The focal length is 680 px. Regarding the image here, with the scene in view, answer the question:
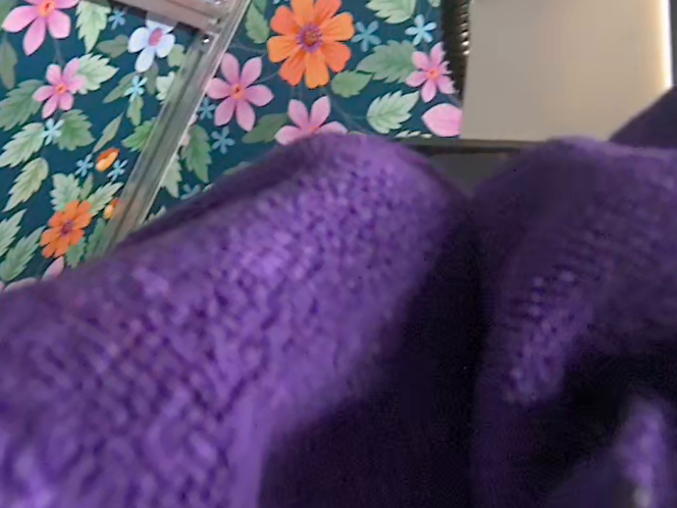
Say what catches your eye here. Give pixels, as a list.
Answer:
- cloth (382,419)

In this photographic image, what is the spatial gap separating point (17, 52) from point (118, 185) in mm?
320

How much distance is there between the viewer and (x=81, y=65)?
740 millimetres

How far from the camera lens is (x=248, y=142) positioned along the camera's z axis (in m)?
0.944

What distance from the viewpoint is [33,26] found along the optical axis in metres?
0.646

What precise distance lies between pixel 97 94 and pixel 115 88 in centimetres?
3.3

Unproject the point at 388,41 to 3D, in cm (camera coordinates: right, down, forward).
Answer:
(6.1, -25.9, 87.7)

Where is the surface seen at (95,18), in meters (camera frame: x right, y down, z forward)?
(-0.272, -0.244, 0.717)

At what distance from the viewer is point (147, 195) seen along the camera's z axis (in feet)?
3.235

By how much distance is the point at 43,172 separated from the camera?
30.99 inches

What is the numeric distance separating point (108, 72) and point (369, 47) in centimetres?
33.4

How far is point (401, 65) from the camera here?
0.876m

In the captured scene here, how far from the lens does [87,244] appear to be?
964 millimetres

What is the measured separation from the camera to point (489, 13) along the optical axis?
0.152 metres
